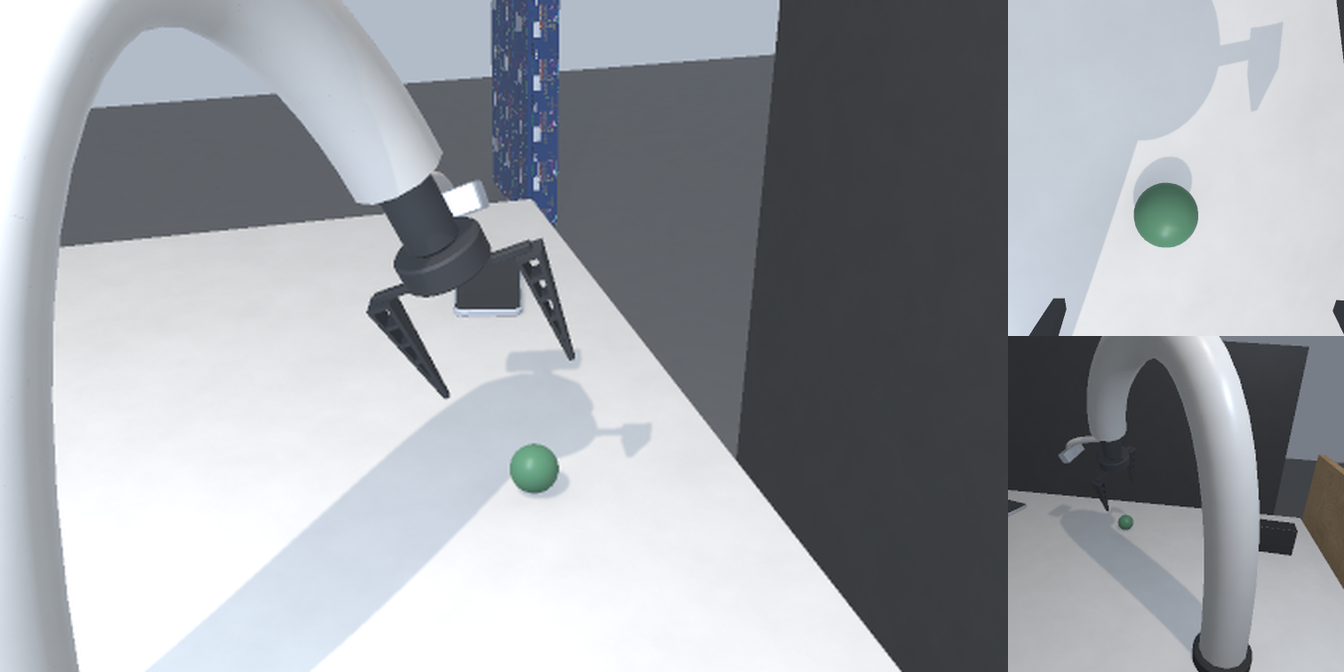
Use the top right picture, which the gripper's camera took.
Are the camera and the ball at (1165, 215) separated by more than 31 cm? No.
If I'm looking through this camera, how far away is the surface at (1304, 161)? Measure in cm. 27.0
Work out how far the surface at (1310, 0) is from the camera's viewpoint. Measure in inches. 9.1
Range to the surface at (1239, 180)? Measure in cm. 24.9
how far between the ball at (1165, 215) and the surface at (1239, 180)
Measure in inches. 3.3
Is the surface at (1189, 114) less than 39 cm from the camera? Yes.
